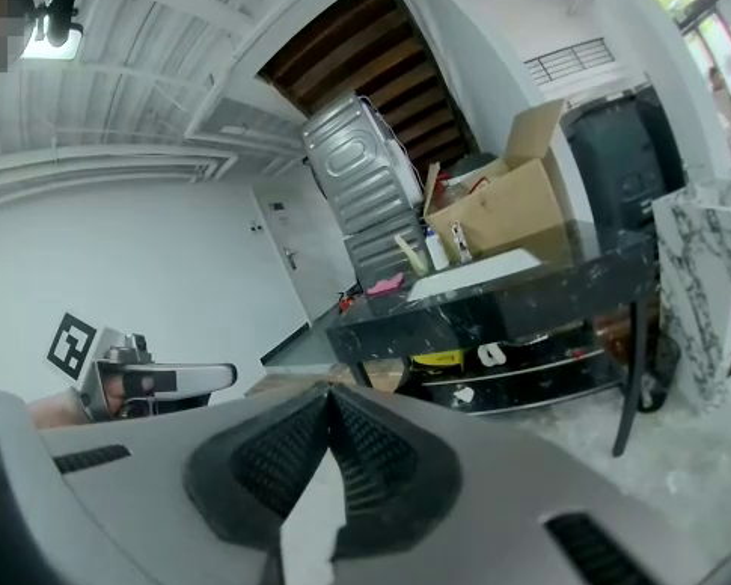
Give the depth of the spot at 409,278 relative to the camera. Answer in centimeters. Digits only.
106.8
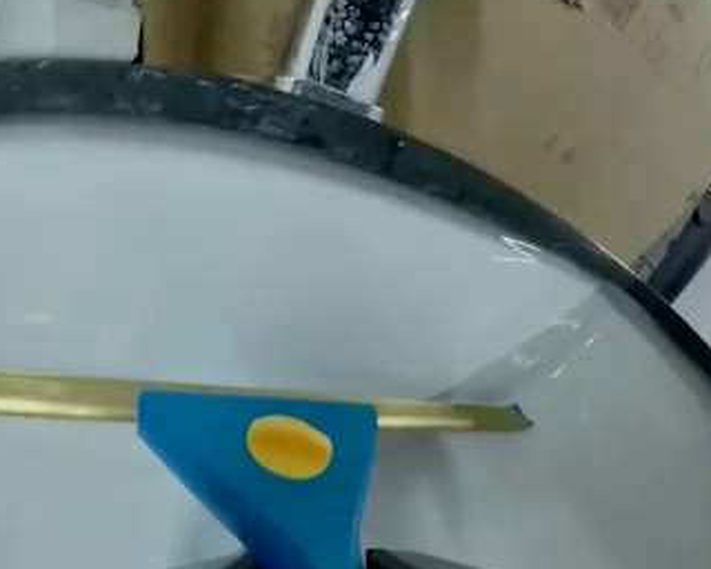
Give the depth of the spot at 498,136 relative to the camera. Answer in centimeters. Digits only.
24.0
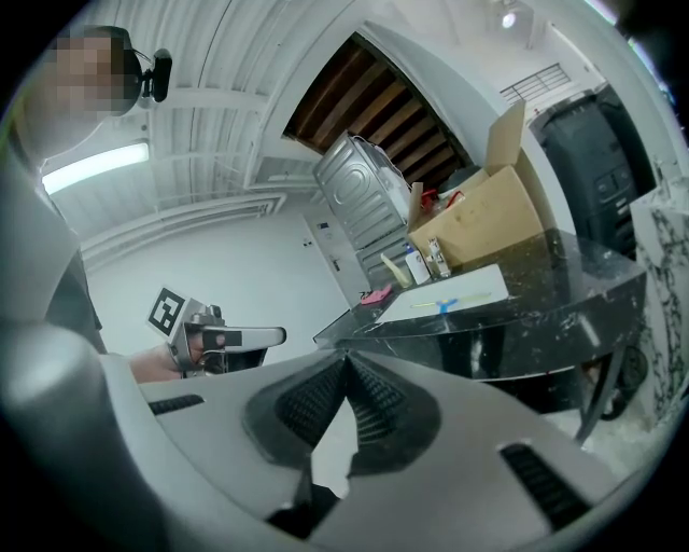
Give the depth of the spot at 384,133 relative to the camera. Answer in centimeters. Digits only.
153.2
